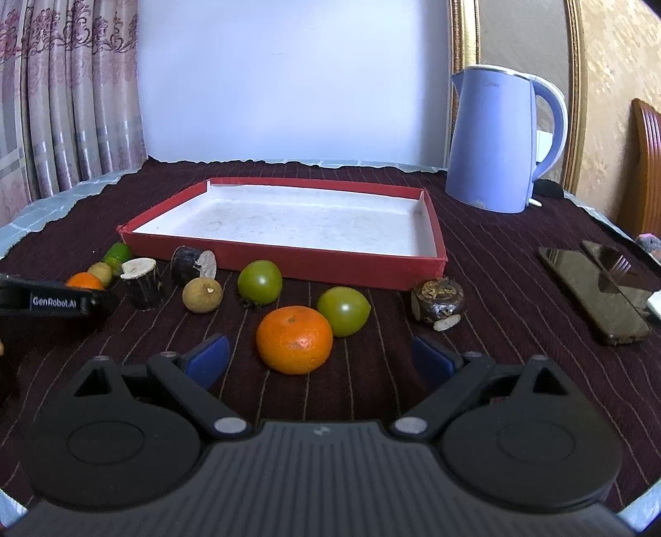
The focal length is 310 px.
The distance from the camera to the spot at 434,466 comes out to 1.7 in.
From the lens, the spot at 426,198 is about 14.0 in away.
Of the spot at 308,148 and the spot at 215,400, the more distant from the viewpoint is the spot at 308,148.
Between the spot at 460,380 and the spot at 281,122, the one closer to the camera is the spot at 460,380.
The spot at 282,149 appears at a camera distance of 39.1 in.
